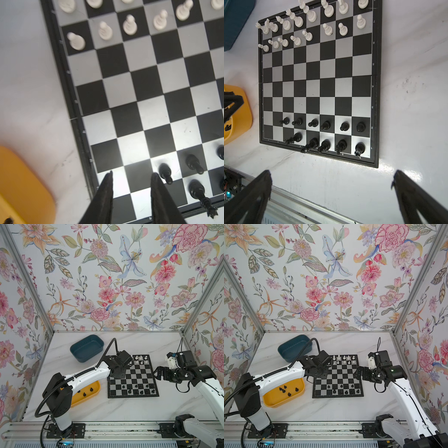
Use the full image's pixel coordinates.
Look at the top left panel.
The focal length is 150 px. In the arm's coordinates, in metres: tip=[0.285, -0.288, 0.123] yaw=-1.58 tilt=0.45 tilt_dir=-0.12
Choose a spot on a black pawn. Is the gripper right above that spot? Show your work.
Black pawn: at (165, 172)
Going straight down, the gripper lands at: (127, 141)
Offset right in the image ≈ 0.047 m
Offset up in the image ≈ -0.037 m
Image right, in the arm's axes = (cos(yaw), sin(yaw)) = (cos(-1.58), sin(-1.58)) = (-0.009, -1.000)
Image up, in the arm's axes = (-sin(yaw), cos(yaw)) = (1.000, -0.009)
Move = offset right · image right + offset up · image up = 0.047 · (-0.009, -1.000) + (-0.037) · (1.000, -0.009) = (-0.037, -0.047) m
Goal = tip + move = (0.285, -0.288) + (-0.037, -0.047) = (0.248, -0.335) m
Distance to move = √((-0.037)² + (-0.047)²) = 0.060 m
Lined up (within 0.02 m)? 0.060 ≥ 0.02, so no
